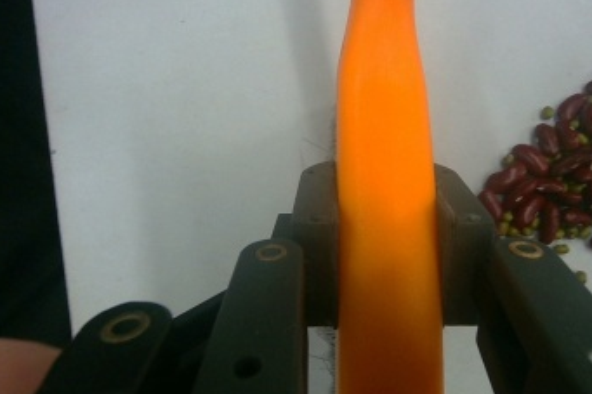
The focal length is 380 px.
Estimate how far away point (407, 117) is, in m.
0.090
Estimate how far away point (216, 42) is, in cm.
16.9
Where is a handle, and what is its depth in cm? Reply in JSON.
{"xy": [386, 120], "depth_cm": 8.9}
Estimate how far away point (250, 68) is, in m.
0.166
